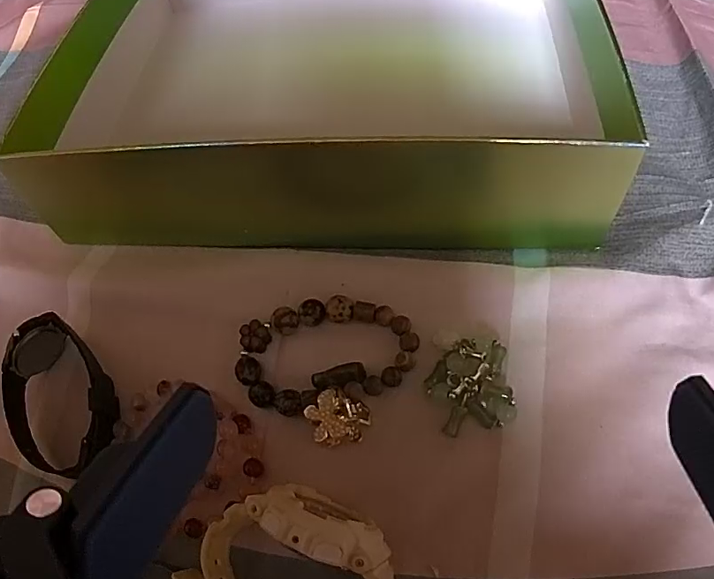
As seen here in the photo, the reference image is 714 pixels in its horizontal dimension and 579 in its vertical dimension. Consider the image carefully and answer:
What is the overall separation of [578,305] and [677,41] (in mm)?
209

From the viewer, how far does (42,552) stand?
0.061m

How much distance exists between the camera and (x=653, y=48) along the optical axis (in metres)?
0.287

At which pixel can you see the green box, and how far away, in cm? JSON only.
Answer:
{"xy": [322, 194], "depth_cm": 20.7}

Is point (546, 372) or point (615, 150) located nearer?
point (615, 150)

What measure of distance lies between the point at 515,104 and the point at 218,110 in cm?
16.8

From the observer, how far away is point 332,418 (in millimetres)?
200

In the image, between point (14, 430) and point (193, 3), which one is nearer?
point (14, 430)

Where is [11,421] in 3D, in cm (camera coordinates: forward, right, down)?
(20.6, -15.8, 6.3)

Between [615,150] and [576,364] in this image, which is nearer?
[615,150]

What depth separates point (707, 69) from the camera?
0.253 m

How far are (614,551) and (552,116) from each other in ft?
0.707

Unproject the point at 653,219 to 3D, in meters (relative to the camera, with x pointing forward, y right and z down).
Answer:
(0.229, 0.140, -0.032)

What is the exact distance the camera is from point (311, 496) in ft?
0.602

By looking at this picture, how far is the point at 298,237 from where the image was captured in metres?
0.237

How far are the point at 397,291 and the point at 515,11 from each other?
0.703 feet

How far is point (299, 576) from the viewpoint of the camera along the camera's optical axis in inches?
7.23

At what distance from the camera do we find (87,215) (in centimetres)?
23.7
